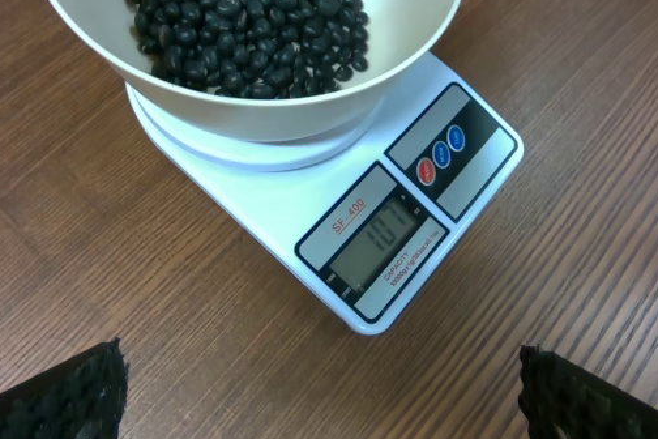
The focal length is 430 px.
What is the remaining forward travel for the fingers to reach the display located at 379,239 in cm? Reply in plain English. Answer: 12.4cm along the approach axis.
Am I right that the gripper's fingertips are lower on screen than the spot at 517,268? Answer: Yes.
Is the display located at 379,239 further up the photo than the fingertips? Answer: Yes.
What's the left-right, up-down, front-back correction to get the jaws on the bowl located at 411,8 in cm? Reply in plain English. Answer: Should be 3.9cm to the right, 7.4cm up and 15.9cm forward.
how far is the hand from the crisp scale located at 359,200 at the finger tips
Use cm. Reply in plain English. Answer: 13.6cm.
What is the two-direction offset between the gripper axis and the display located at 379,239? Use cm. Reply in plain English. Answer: The alignment correction needed for the display located at 379,239 in the gripper's frame is 2.5cm to the right and 3.5cm down.
